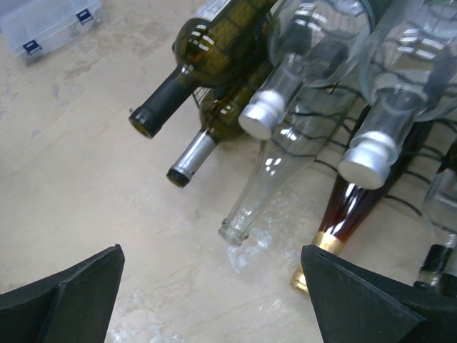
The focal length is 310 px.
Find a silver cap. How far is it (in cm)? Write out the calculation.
Pixel: (263, 116)
Opposite edges: (249, 134), (278, 93)
Size in the image = √((278 - 249)² + (134 - 93)²) = 50 px
True size ≈ 4.2 cm
Depth = focal length · true size / size in the image = 310 · 4.2 / 50 = 26.0 cm
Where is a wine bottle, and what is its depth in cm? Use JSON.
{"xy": [225, 101], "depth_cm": 38.7}
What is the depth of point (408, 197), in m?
0.357
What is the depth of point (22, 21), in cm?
62.8
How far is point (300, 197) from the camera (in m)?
0.388
